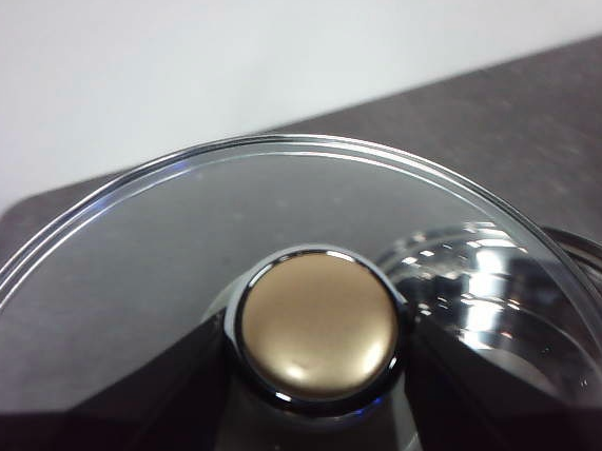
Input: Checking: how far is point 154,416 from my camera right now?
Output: The camera is 80 millimeters from point 154,416.
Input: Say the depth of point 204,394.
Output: Estimated at 101 millimeters.
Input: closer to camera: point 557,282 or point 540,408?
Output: Point 540,408 is the nearer one.
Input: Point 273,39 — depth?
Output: It's roughly 749 millimeters from the lens.
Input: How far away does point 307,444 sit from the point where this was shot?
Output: Estimated at 111 millimeters.
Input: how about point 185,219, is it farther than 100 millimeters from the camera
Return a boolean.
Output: True
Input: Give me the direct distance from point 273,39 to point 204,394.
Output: approx 726 millimeters
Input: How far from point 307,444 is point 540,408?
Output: It comes to 55 millimeters.
